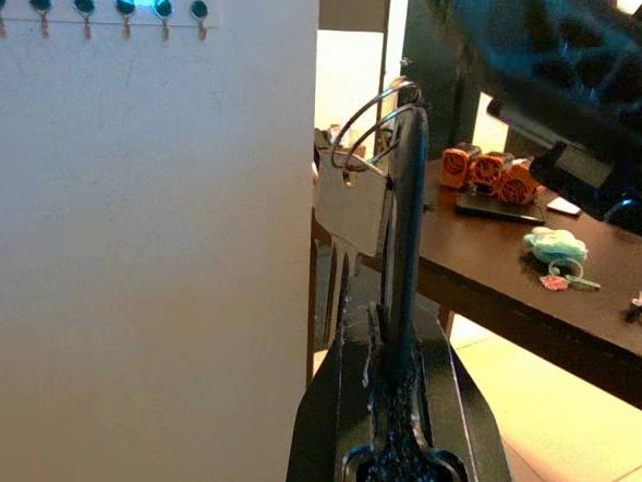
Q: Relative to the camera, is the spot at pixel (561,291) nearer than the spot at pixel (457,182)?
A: Yep.
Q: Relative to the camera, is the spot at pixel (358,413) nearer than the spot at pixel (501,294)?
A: Yep.
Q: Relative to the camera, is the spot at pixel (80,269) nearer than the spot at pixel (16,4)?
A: Nope.
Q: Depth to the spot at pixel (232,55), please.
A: 581 millimeters.
